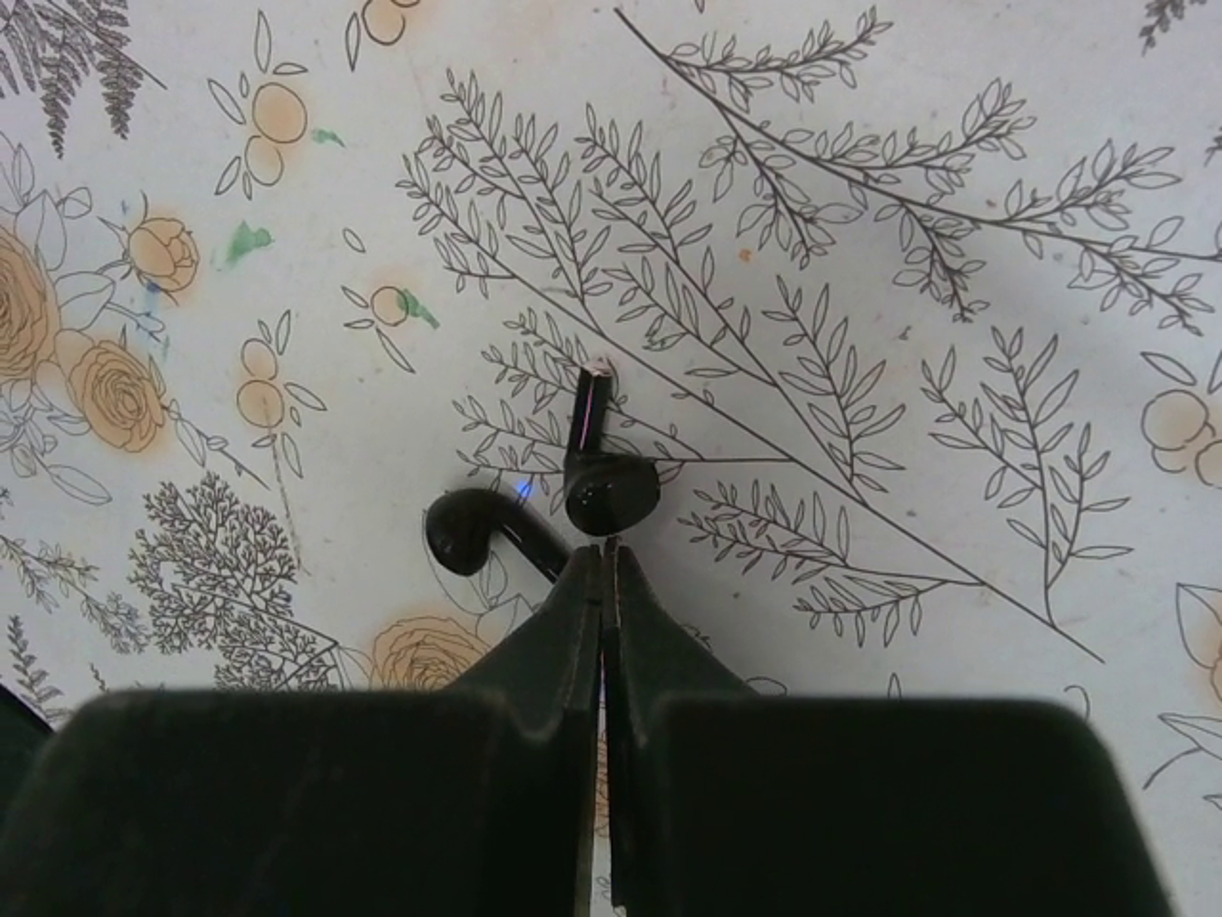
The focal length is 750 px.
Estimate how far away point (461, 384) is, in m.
0.152
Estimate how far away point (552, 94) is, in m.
0.131
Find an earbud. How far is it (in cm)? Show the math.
Position in the image: (464, 516)
Opposite edges: (426, 529), (554, 538)
Span in pixels = √((554 - 426)² + (538 - 529)²) = 128 px
Actual span ≈ 2.7 cm
Depth = focal length · actual span / span in pixels = 750 · 2.7 / 128 = 15.8 cm
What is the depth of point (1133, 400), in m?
0.118
